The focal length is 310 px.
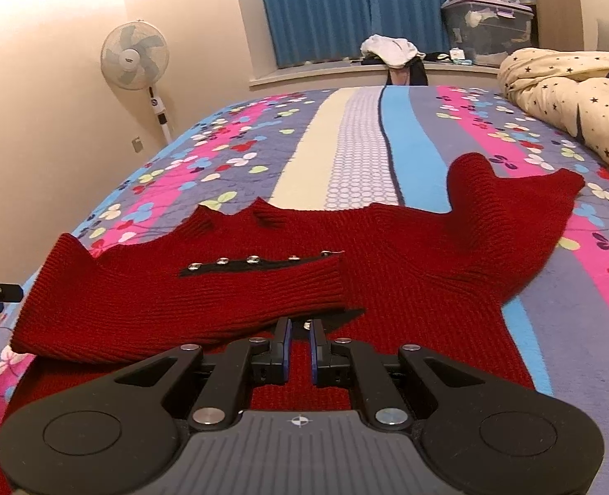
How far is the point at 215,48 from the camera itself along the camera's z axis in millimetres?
1602

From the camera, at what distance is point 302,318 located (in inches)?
10.43

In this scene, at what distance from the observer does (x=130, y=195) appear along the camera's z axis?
63.3cm

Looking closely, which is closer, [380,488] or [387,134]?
[380,488]

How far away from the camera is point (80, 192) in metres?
1.350

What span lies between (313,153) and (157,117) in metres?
1.784

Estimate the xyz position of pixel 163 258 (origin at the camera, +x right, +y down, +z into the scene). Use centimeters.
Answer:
(-17.9, 1.3, 36.5)

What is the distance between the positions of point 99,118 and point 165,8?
33.35 inches

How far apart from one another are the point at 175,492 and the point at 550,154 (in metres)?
0.821

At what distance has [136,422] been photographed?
49 millimetres

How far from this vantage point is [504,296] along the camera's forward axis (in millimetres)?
242

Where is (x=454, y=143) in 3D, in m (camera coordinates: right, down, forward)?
(0.331, -0.231, 0.604)

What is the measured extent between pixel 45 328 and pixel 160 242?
196 mm

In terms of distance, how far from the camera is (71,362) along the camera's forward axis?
0.796 ft

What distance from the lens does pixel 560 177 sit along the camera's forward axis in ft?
1.336

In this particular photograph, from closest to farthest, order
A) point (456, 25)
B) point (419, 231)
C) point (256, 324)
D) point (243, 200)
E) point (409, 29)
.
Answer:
point (256, 324) < point (419, 231) < point (243, 200) < point (456, 25) < point (409, 29)

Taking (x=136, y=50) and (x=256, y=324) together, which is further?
(x=136, y=50)

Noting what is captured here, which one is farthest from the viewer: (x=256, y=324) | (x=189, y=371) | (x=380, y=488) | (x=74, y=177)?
(x=74, y=177)

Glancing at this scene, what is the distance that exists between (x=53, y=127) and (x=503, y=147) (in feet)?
6.087

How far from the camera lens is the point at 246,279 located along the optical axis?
29.9 cm

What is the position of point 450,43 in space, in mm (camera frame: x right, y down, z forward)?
(1106, -1550, 1796)

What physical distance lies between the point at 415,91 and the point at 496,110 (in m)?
0.354

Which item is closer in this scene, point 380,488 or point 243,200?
point 380,488
